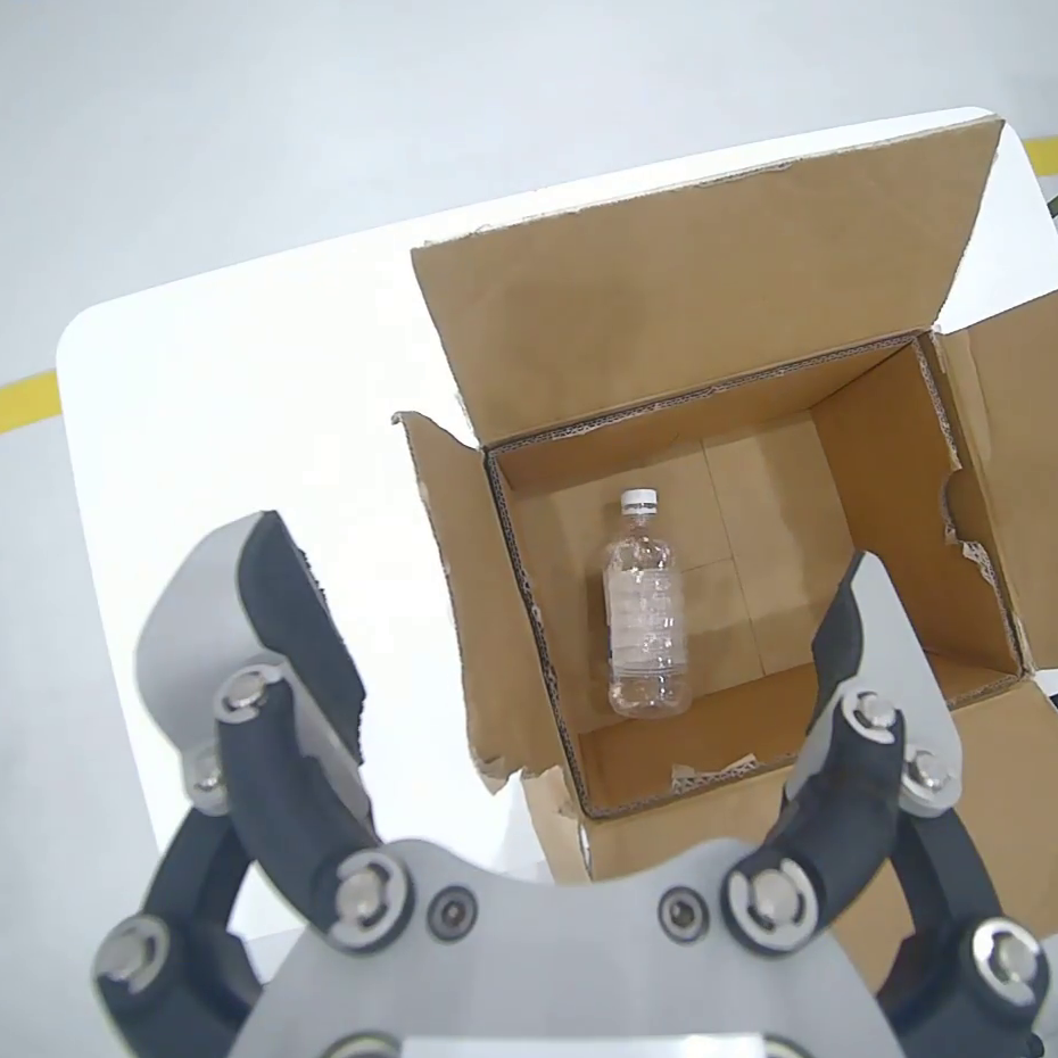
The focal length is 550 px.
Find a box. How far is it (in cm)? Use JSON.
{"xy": [891, 473], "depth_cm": 42.2}
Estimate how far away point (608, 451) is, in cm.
41.4
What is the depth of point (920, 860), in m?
0.076
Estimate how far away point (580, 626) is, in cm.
48.2
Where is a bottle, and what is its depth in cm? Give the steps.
Location: (645, 618)
Opposite edges: (639, 488), (650, 717)
Apparent size = √((650 − 639)² + (717 − 488)²) = 229 px
Actual size ≈ 18.4 cm
Distance from the camera = focal length × actual size ÷ apparent size = 550 × 18.4 ÷ 229 = 44.2 cm
